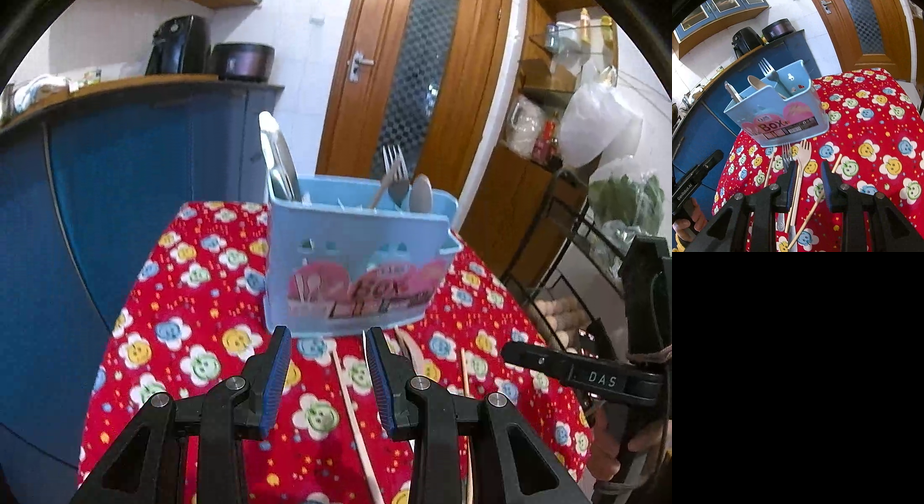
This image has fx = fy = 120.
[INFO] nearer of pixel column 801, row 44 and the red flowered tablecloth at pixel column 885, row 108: The red flowered tablecloth at pixel column 885, row 108
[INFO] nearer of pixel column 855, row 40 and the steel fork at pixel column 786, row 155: The steel fork at pixel column 786, row 155
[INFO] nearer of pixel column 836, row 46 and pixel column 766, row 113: Pixel column 766, row 113
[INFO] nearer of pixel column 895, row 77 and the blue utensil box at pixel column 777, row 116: The blue utensil box at pixel column 777, row 116
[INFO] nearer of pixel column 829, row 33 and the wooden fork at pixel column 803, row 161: The wooden fork at pixel column 803, row 161
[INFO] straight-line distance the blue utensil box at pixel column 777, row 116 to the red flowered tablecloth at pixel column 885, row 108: 23 centimetres
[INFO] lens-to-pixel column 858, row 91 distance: 28 centimetres
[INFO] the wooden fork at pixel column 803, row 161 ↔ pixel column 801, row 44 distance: 131 centimetres
